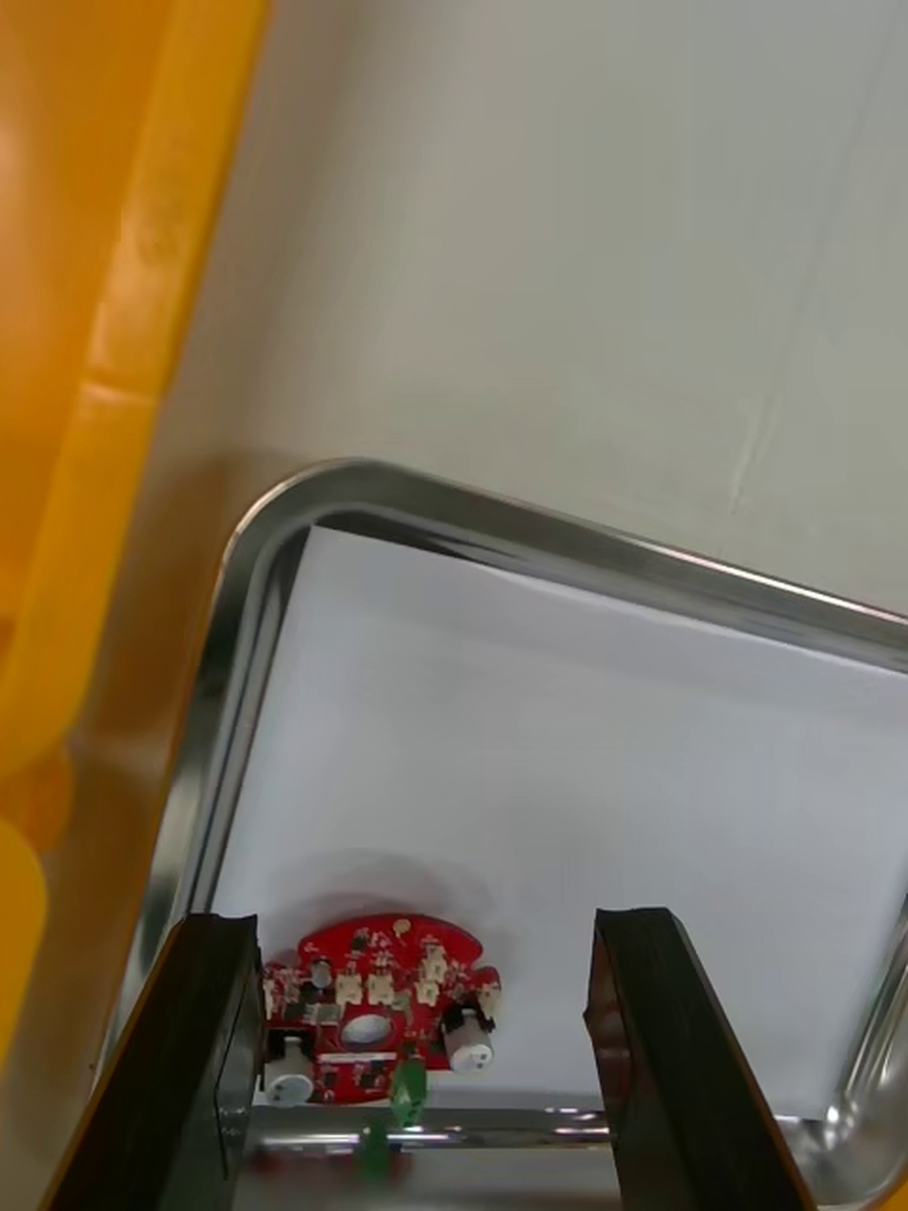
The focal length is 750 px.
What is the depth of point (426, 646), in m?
0.248
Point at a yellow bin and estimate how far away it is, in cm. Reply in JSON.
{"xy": [114, 154], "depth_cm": 19.9}
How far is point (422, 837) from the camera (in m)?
0.262
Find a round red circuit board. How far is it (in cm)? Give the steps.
Position in the image: (358, 1003)
Opposite edges: (300, 1037), (478, 956)
Span in pixels = √((478 − 300)² + (1037 − 956)²) = 196 px
Real span ≈ 6.8 cm
Distance = focal length × real span / span in pixels = 750 × 6.8 / 196 = 26.0 cm
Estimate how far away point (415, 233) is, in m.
0.226
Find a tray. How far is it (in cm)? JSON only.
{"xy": [859, 1145], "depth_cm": 33.4}
